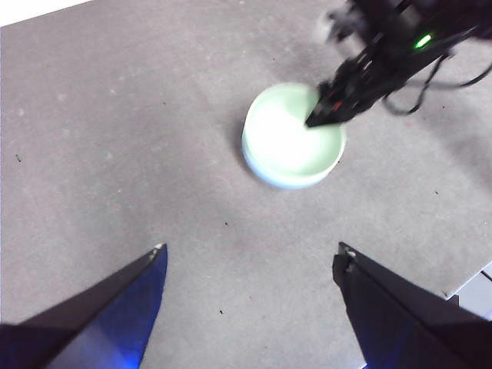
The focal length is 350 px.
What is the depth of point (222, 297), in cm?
46.9
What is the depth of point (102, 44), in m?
0.65
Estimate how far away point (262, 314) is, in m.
0.47
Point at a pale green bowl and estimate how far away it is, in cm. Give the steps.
Pixel: (293, 155)
Edges: (259, 95), (320, 180)
Span in pixels = sqrt((320 - 259)**2 + (180 - 95)**2) = 105 px
Actual span ~ 14.8 cm
Distance from the camera = focal length * actual span / span in pixels = 350 * 14.8 / 105 = 49.3 cm
